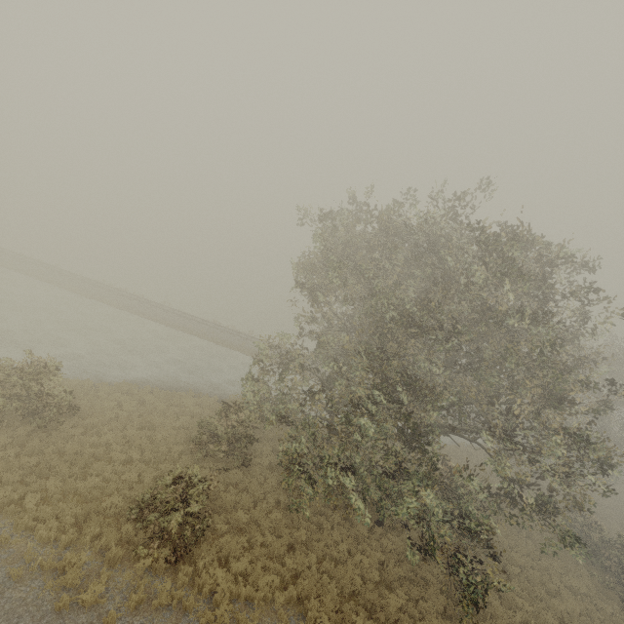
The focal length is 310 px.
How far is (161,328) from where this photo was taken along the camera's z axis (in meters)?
33.3

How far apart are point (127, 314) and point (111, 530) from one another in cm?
2750

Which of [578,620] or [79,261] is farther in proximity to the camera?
[79,261]

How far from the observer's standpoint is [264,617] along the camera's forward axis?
9.81 metres

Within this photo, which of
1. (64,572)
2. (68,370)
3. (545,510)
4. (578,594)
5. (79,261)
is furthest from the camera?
(79,261)

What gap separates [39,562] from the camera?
917 cm

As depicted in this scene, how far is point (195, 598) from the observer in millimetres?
9680

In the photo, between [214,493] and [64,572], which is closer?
[64,572]

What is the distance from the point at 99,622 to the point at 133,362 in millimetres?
17879

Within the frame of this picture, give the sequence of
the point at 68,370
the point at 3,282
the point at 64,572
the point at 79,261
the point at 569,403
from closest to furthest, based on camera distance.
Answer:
the point at 64,572, the point at 569,403, the point at 68,370, the point at 3,282, the point at 79,261

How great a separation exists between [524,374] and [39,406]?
19818mm

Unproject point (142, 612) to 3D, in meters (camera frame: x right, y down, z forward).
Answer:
(-4.80, 8.54, 8.86)

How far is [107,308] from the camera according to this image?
3350cm

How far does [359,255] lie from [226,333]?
83.3 ft

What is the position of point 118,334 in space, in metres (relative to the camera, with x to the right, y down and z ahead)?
(-17.29, 2.05, 27.88)

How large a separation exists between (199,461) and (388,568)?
9.80 metres

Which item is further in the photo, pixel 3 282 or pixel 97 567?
pixel 3 282

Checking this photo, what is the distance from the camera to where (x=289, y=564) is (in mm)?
11805

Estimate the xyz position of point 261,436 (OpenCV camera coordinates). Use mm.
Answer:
(-3136, 7763, 19484)

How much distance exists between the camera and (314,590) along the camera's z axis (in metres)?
10.8

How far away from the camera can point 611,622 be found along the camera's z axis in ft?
46.9

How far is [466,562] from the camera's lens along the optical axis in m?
10.3

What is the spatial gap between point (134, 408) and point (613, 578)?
27.8 m
